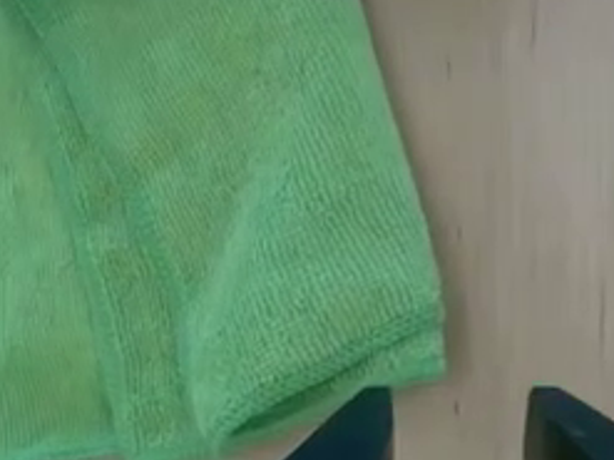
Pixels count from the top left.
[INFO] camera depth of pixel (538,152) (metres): 0.215
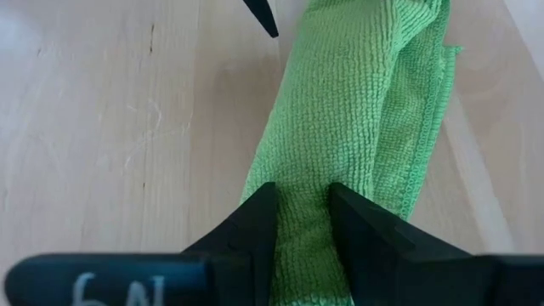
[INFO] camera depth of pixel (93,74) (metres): 0.147
